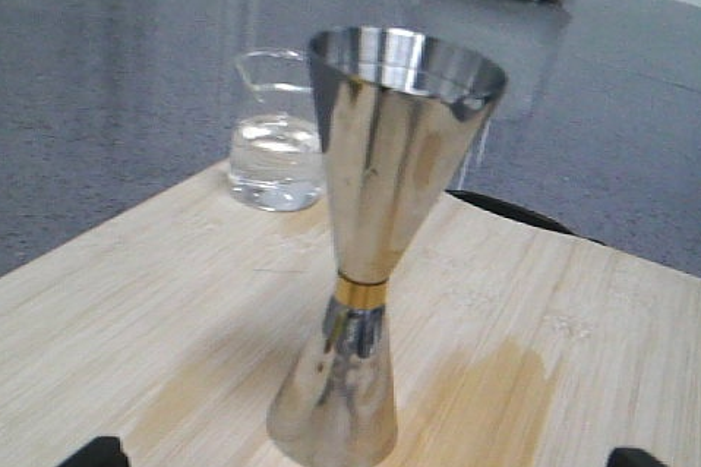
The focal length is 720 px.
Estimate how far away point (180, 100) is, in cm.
47.0
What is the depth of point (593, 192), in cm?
46.4
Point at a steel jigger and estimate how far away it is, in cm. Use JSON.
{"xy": [404, 97], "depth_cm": 14.8}
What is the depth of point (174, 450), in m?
0.21
